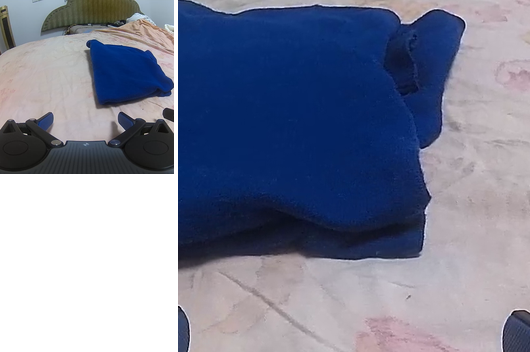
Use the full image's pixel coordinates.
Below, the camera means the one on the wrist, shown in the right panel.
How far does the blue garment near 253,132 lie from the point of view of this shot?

~23.5 centimetres.

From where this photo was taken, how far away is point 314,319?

~18.4 centimetres.

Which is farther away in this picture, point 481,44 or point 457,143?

Point 481,44.

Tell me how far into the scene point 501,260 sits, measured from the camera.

~19.7 centimetres.

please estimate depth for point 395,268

~20.1 centimetres.

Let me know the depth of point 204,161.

~21.9 centimetres.

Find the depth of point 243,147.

~22.6 centimetres.

